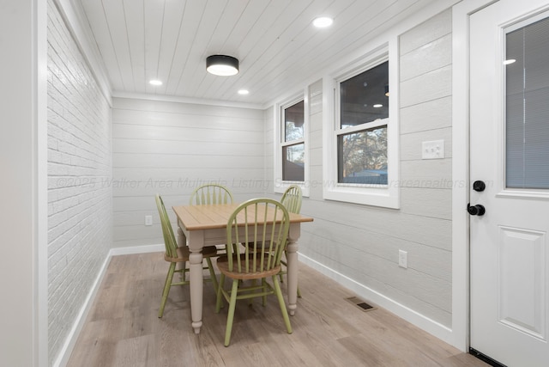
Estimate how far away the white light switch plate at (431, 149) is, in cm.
194.5
